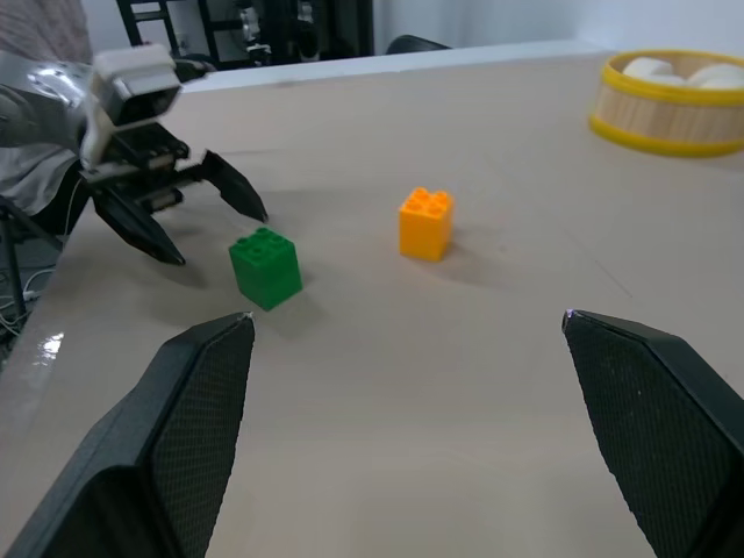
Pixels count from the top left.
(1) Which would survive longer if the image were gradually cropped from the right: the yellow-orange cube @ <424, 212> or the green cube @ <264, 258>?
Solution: The green cube
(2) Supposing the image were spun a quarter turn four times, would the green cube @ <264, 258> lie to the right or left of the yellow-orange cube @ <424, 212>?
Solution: Left
